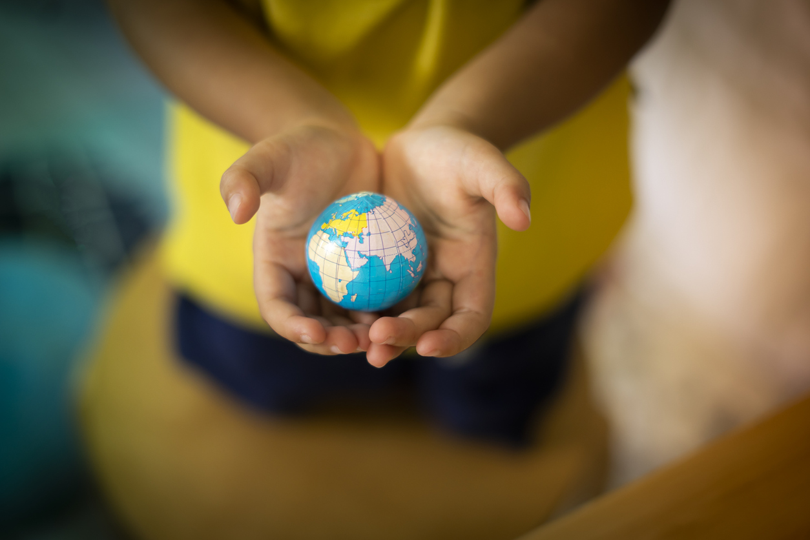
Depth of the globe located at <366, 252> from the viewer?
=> approx. 25.1 centimetres
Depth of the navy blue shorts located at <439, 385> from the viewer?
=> approx. 39.8 centimetres
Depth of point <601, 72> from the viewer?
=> approx. 29.9 centimetres
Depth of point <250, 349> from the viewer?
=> approx. 37.0 centimetres
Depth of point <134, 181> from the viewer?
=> approx. 55.8 centimetres
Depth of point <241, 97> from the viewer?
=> approx. 27.8 centimetres
